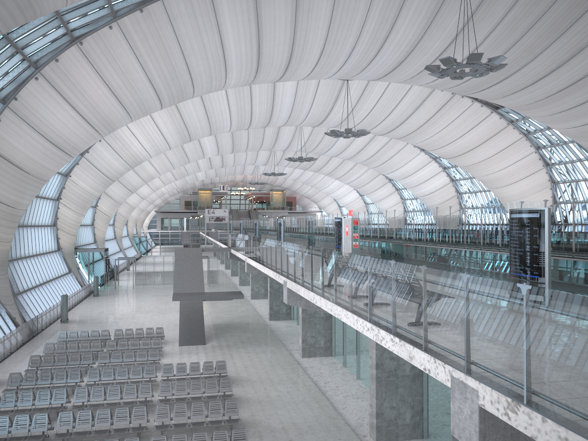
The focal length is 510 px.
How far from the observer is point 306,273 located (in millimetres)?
12406

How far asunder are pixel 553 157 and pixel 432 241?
124ft

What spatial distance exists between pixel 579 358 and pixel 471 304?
149 cm

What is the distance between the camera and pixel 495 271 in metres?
12.8

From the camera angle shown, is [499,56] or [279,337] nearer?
[499,56]

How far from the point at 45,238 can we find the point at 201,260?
17.8m

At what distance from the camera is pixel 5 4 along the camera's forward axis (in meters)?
13.2

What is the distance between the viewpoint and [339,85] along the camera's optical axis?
149ft

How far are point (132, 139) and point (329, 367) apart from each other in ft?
97.2

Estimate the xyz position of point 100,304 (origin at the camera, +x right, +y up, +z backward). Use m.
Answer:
(-15.89, -6.87, -41.87)

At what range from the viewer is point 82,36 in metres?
23.8

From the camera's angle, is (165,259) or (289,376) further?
(165,259)

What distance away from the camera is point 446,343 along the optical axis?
19.0 feet

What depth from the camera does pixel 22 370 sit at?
22963 mm

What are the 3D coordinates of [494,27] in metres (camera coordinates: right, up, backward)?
(11.72, 11.31, -29.81)

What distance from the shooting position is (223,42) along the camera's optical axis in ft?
90.7

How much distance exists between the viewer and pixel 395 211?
74.2 ft

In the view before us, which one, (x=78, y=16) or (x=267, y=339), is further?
(x=267, y=339)

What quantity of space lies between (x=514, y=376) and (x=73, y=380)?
19108 millimetres

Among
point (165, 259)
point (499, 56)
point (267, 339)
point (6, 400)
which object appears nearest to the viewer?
point (6, 400)

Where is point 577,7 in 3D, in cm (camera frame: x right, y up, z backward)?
(1594, 1194, -2859)

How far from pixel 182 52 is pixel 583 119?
94.5 ft

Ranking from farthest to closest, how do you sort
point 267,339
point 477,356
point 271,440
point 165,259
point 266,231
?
point 165,259 → point 266,231 → point 267,339 → point 271,440 → point 477,356
